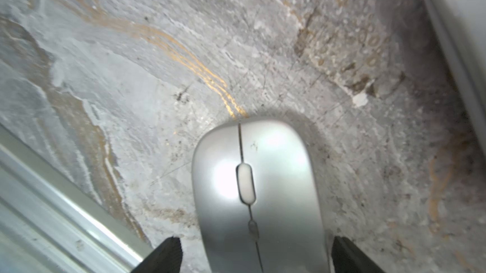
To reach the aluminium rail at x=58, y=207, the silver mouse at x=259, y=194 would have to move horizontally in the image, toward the left.
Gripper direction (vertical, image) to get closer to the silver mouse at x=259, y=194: up.
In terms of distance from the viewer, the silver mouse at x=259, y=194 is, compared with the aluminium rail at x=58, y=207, closer.
